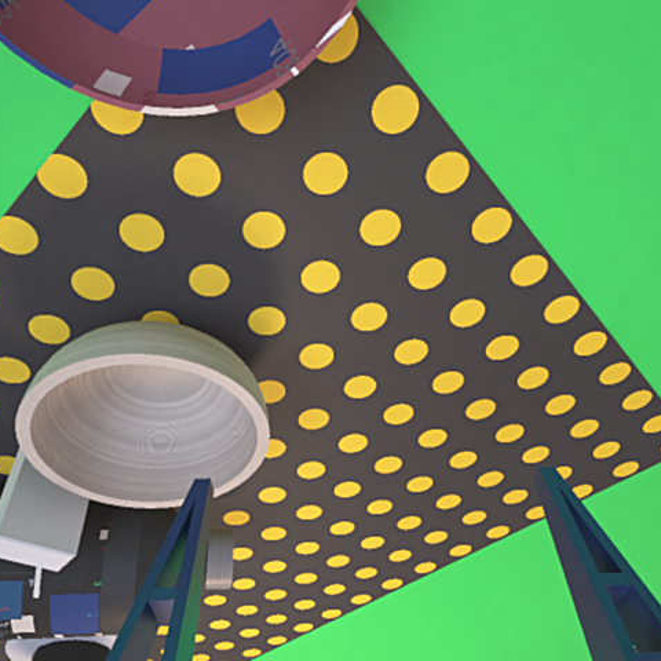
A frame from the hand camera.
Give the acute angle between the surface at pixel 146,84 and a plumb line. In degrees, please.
14
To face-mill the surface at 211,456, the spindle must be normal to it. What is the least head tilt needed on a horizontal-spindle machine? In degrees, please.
19
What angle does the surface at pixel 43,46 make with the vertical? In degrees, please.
10
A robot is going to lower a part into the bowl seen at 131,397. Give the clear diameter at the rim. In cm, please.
8.5
